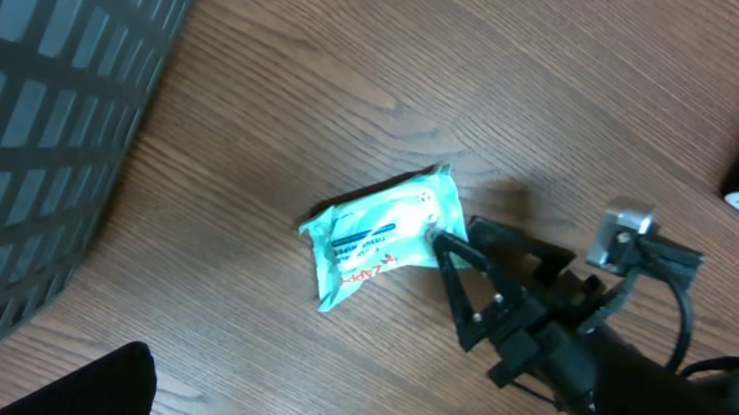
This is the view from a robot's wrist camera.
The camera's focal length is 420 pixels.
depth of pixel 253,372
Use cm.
Approx. 33.9 centimetres
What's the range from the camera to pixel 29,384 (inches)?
Approx. 12.6 inches
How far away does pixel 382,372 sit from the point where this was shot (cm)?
Approx. 35.3 centimetres
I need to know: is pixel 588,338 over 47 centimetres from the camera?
No
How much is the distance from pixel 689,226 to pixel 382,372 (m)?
Approx. 0.302 metres
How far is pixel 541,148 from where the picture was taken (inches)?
Approx. 13.8 inches
